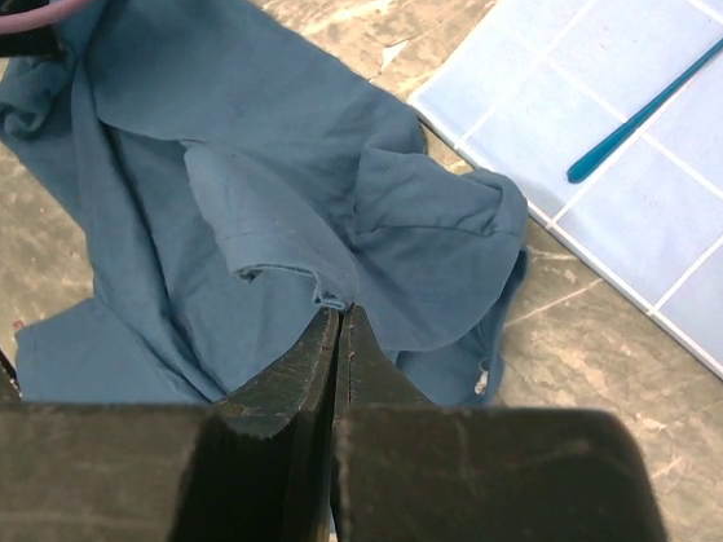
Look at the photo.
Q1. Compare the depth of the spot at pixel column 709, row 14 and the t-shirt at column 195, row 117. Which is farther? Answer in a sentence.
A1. Between the spot at pixel column 709, row 14 and the t-shirt at column 195, row 117, the object deeper in the scene is the t-shirt at column 195, row 117.

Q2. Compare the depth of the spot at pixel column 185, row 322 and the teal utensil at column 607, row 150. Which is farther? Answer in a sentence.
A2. Between the spot at pixel column 185, row 322 and the teal utensil at column 607, row 150, the object deeper in the scene is the spot at pixel column 185, row 322.

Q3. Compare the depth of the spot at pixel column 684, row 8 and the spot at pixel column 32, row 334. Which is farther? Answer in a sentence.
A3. Between the spot at pixel column 684, row 8 and the spot at pixel column 32, row 334, the object deeper in the scene is the spot at pixel column 32, row 334.

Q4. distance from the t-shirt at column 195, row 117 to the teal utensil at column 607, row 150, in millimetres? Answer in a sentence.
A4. The distance of the t-shirt at column 195, row 117 from the teal utensil at column 607, row 150 is about 302 mm.

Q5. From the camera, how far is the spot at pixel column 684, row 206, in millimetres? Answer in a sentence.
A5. Measured from the camera, the spot at pixel column 684, row 206 is 319 mm away.

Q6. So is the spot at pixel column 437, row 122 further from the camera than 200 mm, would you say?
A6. yep

